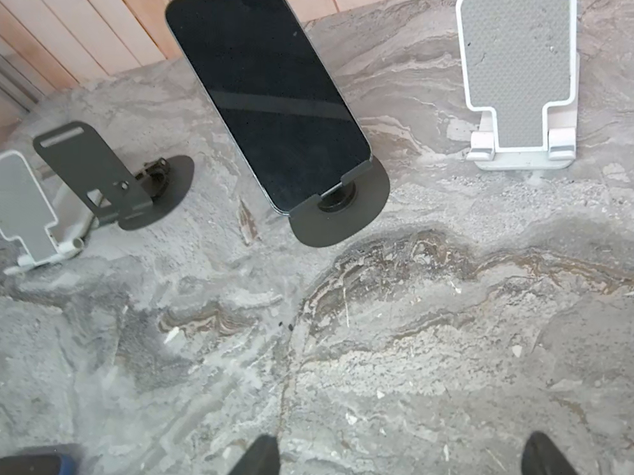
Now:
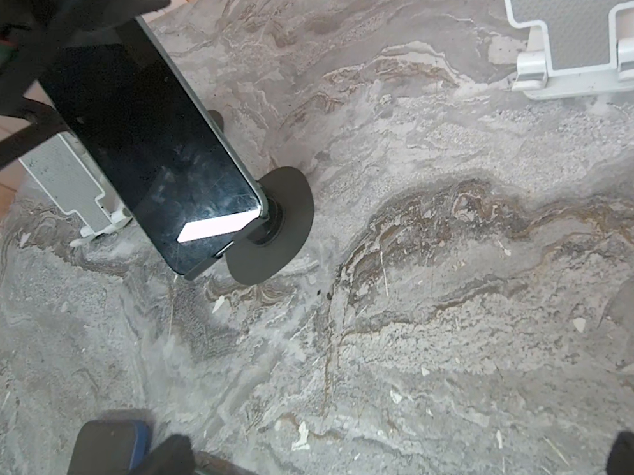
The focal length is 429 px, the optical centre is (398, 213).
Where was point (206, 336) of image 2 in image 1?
[154, 366]
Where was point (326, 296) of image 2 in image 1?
[287, 327]
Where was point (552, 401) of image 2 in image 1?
[493, 416]
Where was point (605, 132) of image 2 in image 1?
[538, 199]
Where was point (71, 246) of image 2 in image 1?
[3, 275]
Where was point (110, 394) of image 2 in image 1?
[29, 430]
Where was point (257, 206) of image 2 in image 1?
moved
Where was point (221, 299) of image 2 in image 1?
[175, 330]
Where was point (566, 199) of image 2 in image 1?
[507, 249]
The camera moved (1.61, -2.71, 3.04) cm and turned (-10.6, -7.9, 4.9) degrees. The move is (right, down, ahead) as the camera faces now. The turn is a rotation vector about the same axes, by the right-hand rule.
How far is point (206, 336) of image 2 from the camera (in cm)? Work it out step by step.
In image 1: (154, 366)
Lens distortion: small, but non-square pixels can throw off triangulation
Estimated depth ≈ 29.9 cm
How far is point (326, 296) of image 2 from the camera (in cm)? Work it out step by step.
In image 1: (287, 327)
Lens distortion: small, but non-square pixels can throw off triangulation
Estimated depth ≈ 26.2 cm
